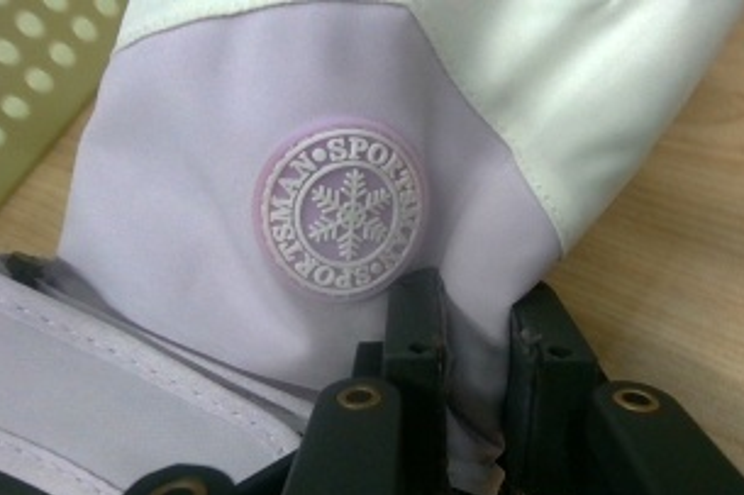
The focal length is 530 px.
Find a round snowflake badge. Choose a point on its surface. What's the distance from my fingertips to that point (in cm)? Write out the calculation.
Where the fingertips would meet: pixel (455, 323), depth ≈ 11.2 cm
Round snowflake badge: pixel (345, 223), depth ≈ 8.9 cm
Forward = object depth − fingertip depth = 8.9 − 11.2 = -2.3 cm
Right of the fingertips ≈ -2.0 cm
Down from the fingertips ≈ -1.8 cm
Total distance = √(forward² + right² + down²) = √((-2.3)² + (-2.0)² + (-1.8)²) = 3.5 cm
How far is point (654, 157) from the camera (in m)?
0.161
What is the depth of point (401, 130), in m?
0.087
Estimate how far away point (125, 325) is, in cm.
9.4
